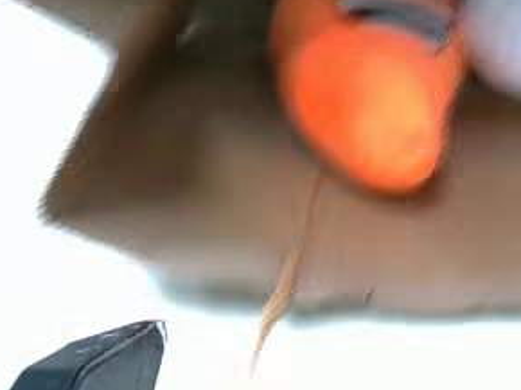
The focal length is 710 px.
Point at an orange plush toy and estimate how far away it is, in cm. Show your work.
Position in the image: (367, 49)
Opposite edges: (278, 86), (461, 59)
Apparent span = sqrt((461 - 278)**2 + (86 - 59)**2) = 185 px
Physical span ~ 5.6 cm
Distance from the camera = focal length * physical span / apparent span = 710 * 5.6 / 185 = 21.5 cm
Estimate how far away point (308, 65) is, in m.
0.205
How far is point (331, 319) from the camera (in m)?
0.220
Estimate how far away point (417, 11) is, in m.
0.208
